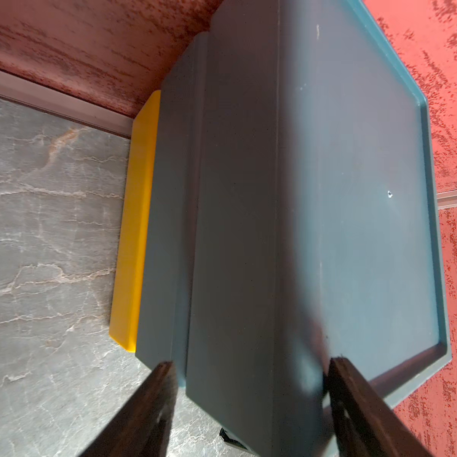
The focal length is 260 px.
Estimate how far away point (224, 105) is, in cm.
13.3
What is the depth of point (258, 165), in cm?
10.5
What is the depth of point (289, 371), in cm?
8.2
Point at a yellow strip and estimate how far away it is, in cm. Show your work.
Location: (127, 310)
Edges: (121, 346), (148, 99)
Size in pixels = √((148 - 121)² + (346 - 99)²) = 248 px
True size ≈ 19.7 cm
Depth = focal length · true size / size in pixels = 260 · 19.7 / 248 = 20.7 cm
